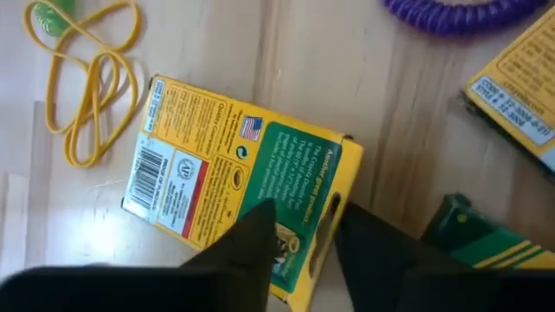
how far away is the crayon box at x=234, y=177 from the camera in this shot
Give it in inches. 4.2 inches.
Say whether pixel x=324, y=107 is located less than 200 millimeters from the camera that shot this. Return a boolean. True
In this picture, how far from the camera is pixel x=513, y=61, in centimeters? 8.2 centimeters.
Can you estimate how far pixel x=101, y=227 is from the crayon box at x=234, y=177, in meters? 0.107 meters.
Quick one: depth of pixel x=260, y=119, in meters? 0.102 meters.
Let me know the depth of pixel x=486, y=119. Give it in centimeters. 8.7 centimeters.
